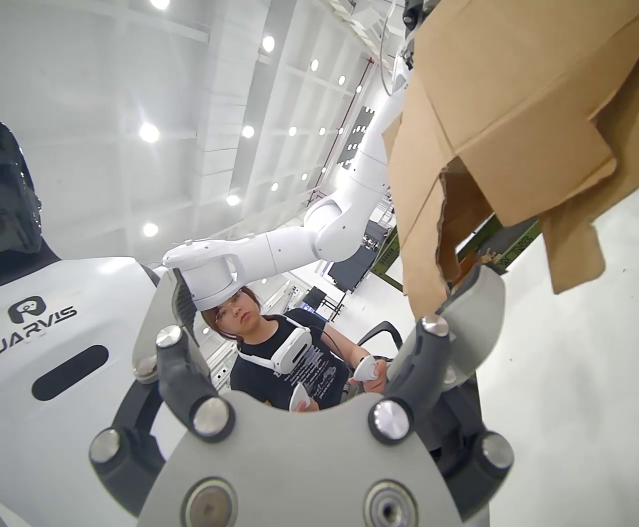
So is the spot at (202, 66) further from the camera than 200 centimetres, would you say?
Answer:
yep
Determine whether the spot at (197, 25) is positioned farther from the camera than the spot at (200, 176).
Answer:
nope
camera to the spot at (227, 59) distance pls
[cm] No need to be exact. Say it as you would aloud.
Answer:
three hundred seventy-two centimetres
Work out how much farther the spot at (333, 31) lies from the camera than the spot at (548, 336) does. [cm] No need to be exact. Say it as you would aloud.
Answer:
four hundred thirty-eight centimetres
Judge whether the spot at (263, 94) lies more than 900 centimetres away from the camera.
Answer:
nope
